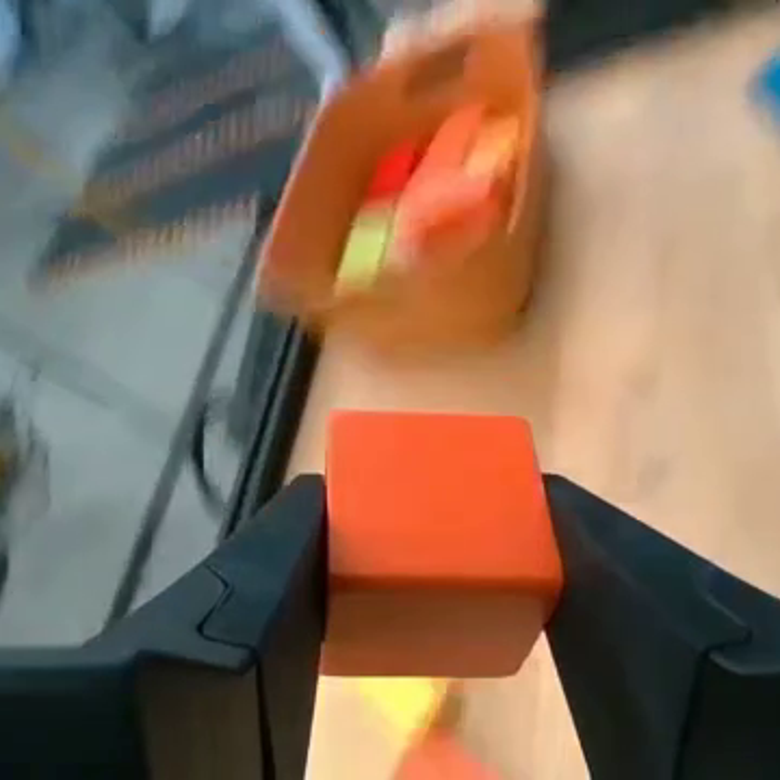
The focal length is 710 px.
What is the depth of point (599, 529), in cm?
8.5
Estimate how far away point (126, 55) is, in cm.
403.1
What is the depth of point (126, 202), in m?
2.969
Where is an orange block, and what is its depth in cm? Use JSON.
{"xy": [443, 583], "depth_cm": 8.6}
